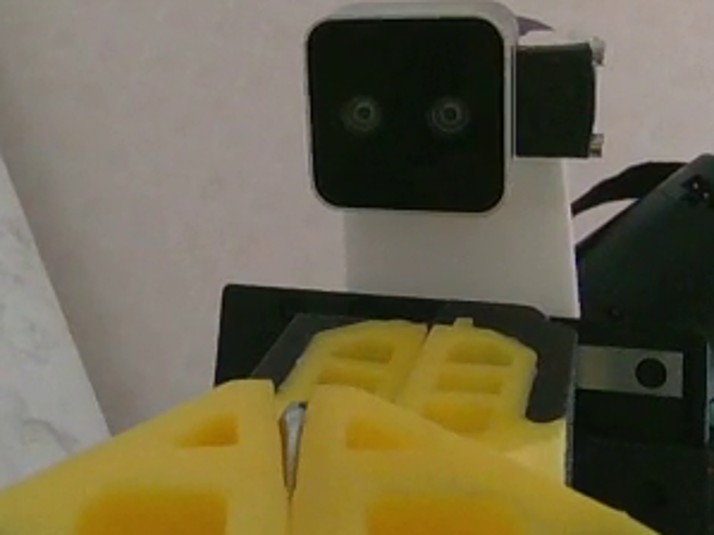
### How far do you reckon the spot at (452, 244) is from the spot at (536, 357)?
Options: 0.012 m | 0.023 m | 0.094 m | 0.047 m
0.047 m

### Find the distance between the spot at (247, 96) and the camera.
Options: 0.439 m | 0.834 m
0.834 m

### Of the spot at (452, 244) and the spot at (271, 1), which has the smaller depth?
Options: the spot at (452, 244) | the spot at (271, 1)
the spot at (452, 244)

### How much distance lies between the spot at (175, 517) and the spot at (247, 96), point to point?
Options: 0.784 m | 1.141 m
0.784 m

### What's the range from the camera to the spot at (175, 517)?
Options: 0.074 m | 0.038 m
0.074 m

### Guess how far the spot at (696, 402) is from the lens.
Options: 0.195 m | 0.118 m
0.195 m

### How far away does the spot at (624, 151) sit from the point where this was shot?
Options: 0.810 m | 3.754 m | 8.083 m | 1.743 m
0.810 m

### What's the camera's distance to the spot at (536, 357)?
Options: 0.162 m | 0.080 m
0.162 m

